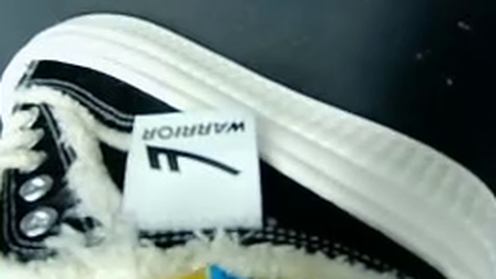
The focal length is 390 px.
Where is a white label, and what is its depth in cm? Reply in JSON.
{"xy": [191, 176], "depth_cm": 10.2}
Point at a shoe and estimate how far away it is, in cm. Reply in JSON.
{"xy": [379, 223], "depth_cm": 8.9}
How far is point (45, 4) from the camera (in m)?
0.23
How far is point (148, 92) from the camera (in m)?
0.13
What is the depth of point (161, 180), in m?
0.10
